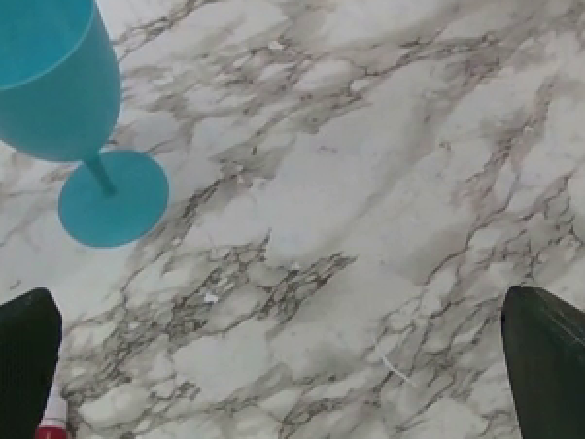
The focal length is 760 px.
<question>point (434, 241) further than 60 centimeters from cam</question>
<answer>no</answer>
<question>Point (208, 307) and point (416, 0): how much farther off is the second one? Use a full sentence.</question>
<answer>The depth gap between point (208, 307) and the farther point (416, 0) is 10.8 centimeters.</answer>
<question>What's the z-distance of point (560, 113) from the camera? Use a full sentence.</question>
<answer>The estimated depth of point (560, 113) from the camera is 51.2 centimeters.</answer>
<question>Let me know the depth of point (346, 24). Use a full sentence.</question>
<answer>Point (346, 24) is at a depth of 56.9 centimeters.</answer>
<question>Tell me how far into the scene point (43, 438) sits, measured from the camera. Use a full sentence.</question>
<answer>The range from the camera to point (43, 438) is 41.9 centimeters.</answer>
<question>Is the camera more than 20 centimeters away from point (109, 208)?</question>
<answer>yes</answer>
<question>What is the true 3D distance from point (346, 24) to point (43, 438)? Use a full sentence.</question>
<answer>Point (346, 24) and point (43, 438) sit about 35.2 centimeters from each other.</answer>
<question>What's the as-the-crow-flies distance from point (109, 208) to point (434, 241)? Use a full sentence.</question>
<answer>As the crow flies, point (109, 208) to point (434, 241) is 21.2 centimeters.</answer>
